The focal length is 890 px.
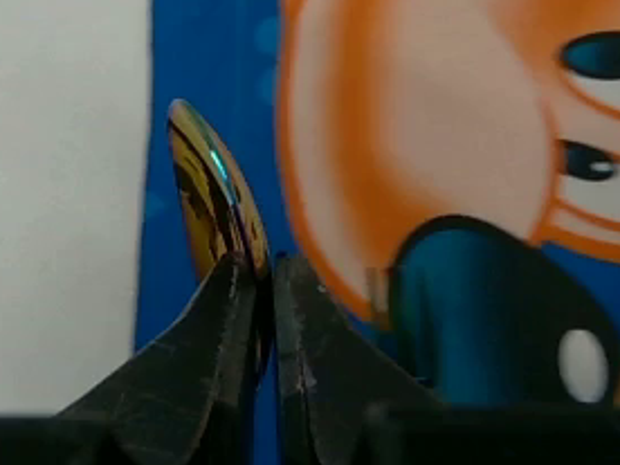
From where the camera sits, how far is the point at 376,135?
328mm

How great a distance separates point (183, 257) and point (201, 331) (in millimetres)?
256

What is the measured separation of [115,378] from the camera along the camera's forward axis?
0.090 metres

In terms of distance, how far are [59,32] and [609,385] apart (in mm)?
288

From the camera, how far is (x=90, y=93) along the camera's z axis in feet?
1.303

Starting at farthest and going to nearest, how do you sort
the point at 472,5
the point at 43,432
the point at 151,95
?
the point at 151,95, the point at 472,5, the point at 43,432

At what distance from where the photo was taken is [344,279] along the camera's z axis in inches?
12.77

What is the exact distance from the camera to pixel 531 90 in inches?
11.97

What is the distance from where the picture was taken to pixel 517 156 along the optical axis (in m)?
0.302

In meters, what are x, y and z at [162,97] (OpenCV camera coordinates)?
(-0.064, -0.058, 0.376)

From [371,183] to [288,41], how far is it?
0.234 ft

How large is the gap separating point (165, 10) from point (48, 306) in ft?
0.461

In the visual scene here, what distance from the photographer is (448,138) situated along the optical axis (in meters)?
0.314

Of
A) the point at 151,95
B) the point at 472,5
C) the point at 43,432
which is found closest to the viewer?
the point at 43,432

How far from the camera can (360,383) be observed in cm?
9.0

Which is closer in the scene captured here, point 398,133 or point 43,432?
point 43,432

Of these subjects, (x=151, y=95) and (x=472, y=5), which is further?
(x=151, y=95)

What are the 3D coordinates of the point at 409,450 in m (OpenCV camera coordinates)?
(0.004, 0.008, 0.034)

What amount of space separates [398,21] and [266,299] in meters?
0.230

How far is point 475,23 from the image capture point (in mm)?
317

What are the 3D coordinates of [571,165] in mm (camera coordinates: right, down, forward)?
(85, -22, 293)

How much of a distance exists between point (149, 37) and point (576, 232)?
204 mm
